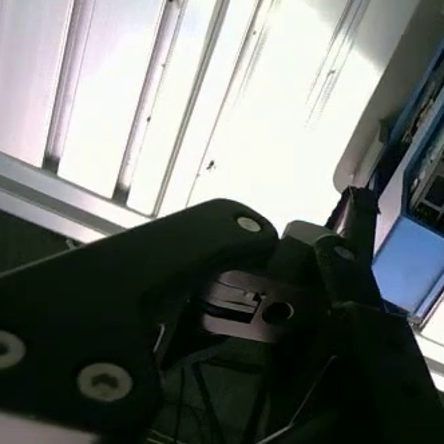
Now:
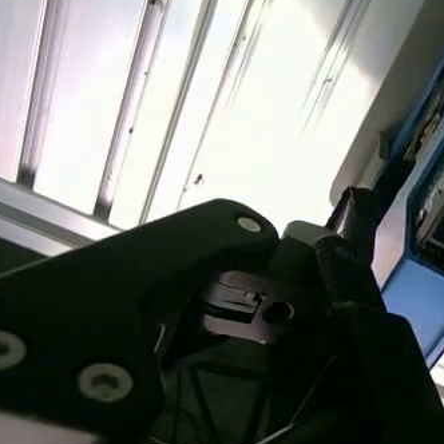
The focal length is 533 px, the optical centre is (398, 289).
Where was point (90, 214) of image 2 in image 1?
[109, 198]
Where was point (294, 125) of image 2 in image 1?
[301, 113]
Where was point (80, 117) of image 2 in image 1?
[102, 106]
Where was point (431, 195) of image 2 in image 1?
[424, 167]
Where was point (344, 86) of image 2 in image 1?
[346, 79]
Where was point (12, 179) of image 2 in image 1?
[38, 165]
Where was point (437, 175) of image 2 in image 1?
[430, 150]
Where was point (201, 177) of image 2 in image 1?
[213, 163]
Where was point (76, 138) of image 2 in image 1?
[98, 126]
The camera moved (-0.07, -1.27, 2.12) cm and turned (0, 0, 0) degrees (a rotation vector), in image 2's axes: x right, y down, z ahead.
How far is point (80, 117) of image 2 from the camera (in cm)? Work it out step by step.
Match in image 1: (102, 106)
Lens distortion: too large to triangulate
Depth by eye ~ 26.1 cm
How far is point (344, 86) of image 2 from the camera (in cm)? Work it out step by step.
Match in image 1: (346, 79)
Lens distortion: small
Without the rotation = (346, 79) rotated by (0, 0, 0) degrees = (346, 79)
Shift in y = 79 - 86 = -7 px, too small to triangulate
Depth by eye ~ 25.5 cm
